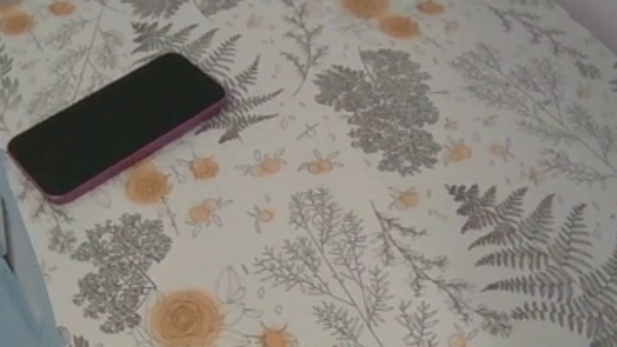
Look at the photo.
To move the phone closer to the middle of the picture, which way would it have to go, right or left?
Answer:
right
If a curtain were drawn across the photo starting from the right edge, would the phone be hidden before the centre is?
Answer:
no
